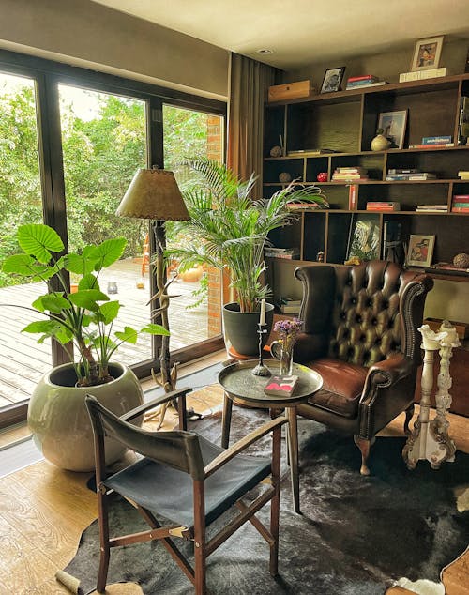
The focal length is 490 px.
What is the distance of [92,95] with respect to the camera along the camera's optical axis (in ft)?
10.7

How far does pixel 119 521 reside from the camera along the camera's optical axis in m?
2.18

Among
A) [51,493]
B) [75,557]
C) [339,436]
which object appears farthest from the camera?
[339,436]

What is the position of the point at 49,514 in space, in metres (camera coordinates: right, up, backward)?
(-0.84, -0.99, -2.22)

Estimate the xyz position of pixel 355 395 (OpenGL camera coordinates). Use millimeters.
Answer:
(638, -519, -2592)

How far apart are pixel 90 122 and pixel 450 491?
10.0ft

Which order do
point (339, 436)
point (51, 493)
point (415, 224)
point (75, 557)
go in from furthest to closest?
point (415, 224) → point (339, 436) → point (51, 493) → point (75, 557)

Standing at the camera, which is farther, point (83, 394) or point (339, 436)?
point (339, 436)

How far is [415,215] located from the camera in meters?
3.90

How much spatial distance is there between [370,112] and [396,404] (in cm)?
239

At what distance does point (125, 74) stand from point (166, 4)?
551 mm

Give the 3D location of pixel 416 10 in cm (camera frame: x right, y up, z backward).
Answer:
(114, 180, -307)

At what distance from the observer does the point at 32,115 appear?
2.96 m

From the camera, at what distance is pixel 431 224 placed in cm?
383

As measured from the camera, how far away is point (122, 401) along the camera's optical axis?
249cm

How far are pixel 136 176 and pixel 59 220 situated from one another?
75 cm

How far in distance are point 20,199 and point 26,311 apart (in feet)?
2.41

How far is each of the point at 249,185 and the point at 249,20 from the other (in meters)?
1.09

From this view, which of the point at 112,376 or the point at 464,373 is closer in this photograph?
the point at 112,376

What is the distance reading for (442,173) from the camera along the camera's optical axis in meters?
3.74

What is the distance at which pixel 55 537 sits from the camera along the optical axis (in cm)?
208

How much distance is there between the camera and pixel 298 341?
3053 mm

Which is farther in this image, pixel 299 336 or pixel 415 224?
pixel 415 224
